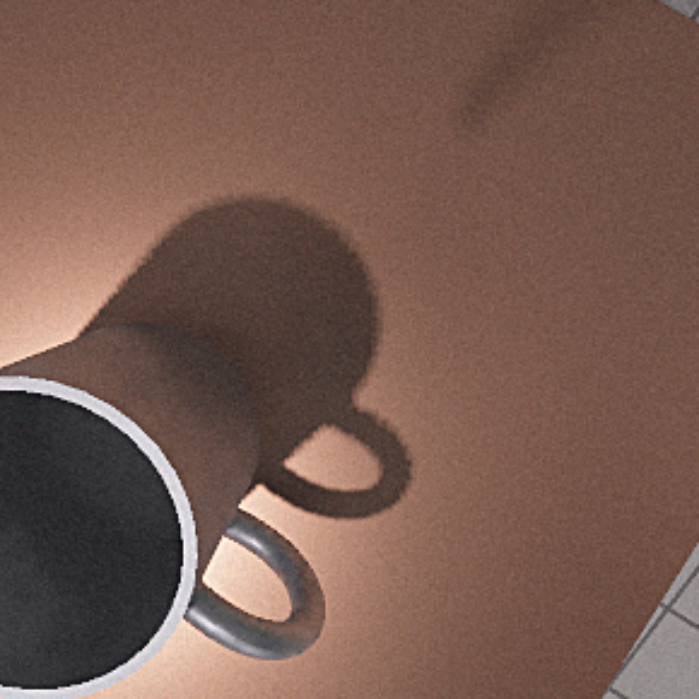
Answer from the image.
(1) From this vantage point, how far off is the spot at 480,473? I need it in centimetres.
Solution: About 28.7 centimetres
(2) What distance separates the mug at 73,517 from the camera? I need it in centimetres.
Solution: About 28.8 centimetres
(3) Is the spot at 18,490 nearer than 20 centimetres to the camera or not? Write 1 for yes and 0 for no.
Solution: 0
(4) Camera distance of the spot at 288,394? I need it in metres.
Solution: About 0.286 metres
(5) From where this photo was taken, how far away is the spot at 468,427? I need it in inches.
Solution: About 11.2 inches
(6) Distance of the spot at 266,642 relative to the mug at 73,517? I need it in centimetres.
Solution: About 10.7 centimetres
